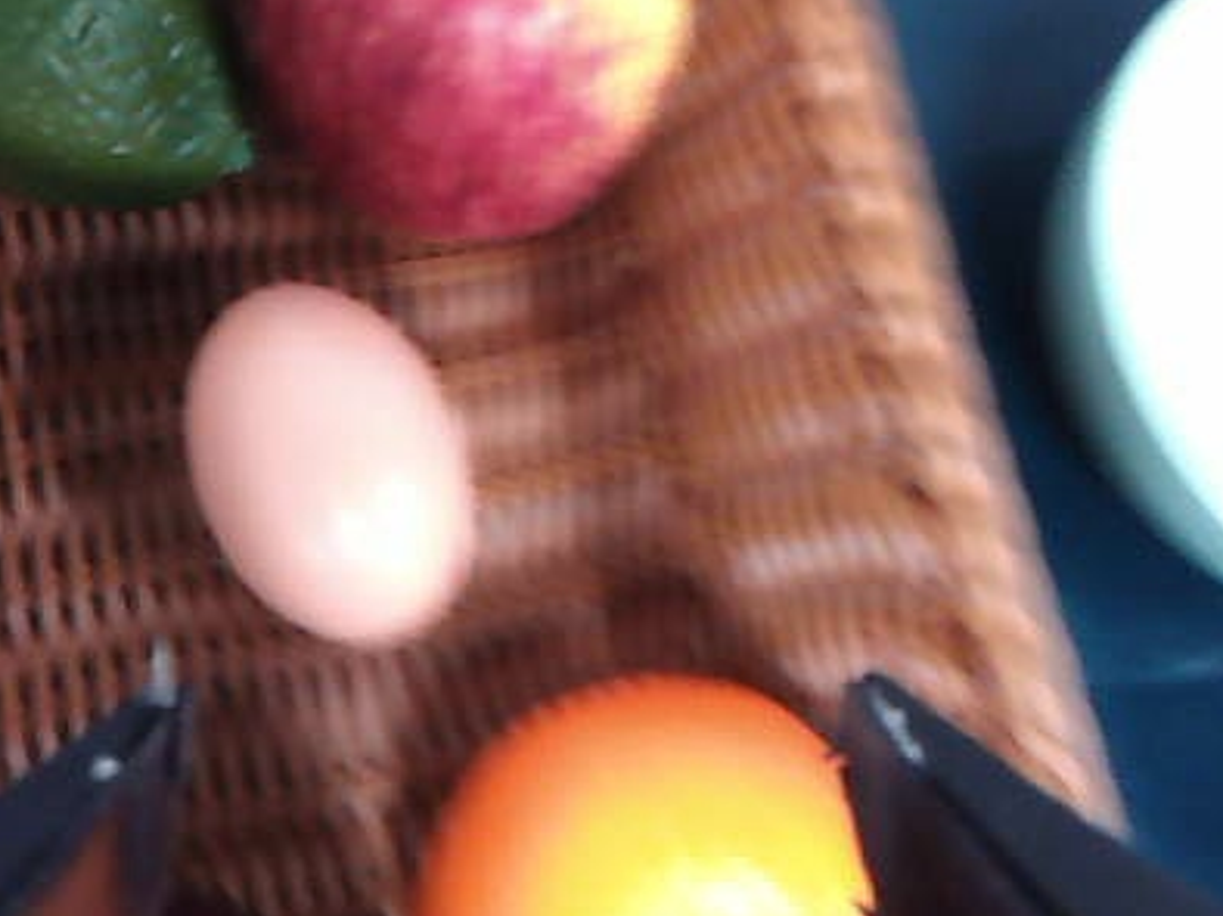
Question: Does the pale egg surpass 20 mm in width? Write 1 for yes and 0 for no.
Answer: 1

